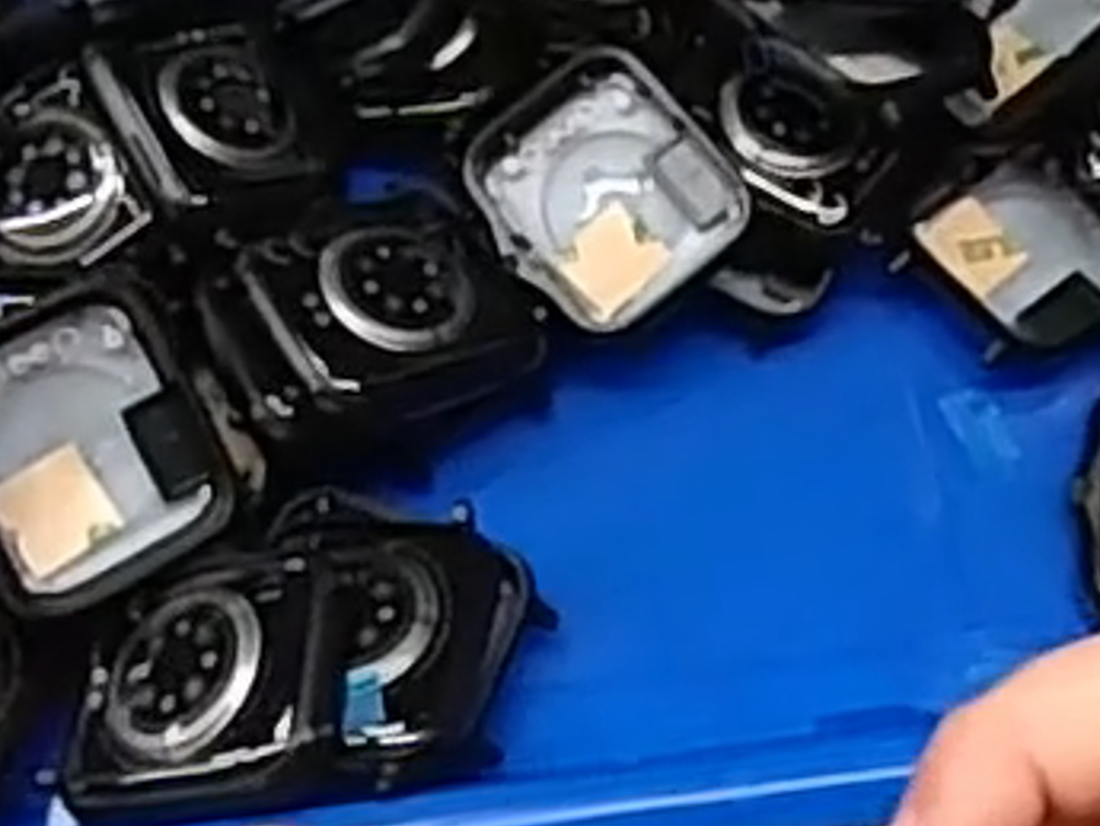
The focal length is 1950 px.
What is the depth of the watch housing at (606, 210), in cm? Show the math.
Opposite edges: (526, 94), (680, 292)
True size ≈ 4.1 cm
Size in the image = √((680 - 526)² + (292 - 94)²) = 251 px
Depth = focal length × true size / size in the image = 1950 × 4.1 / 251 = 31.9 cm
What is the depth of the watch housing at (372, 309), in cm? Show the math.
Opposite edges: (230, 395), (521, 283)
True size ≈ 4.8 cm
Size in the image = √((521 - 230)² + (395 - 283)²) = 312 px
Depth = focal length × true size / size in the image = 1950 × 4.8 / 312 = 30.0 cm
